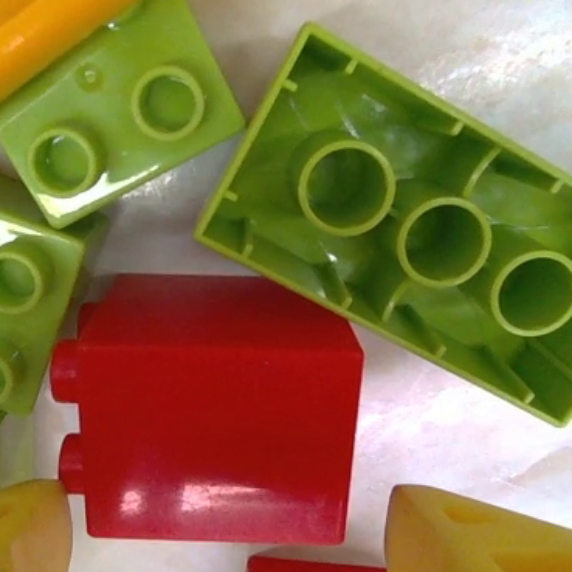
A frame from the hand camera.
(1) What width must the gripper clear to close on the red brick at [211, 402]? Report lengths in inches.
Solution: roughly 1.5 in
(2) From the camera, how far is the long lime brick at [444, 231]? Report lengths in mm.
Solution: roughly 93 mm
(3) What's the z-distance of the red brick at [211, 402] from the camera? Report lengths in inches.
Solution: roughly 3.3 in
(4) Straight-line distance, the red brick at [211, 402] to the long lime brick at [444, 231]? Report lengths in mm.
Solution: roughly 44 mm
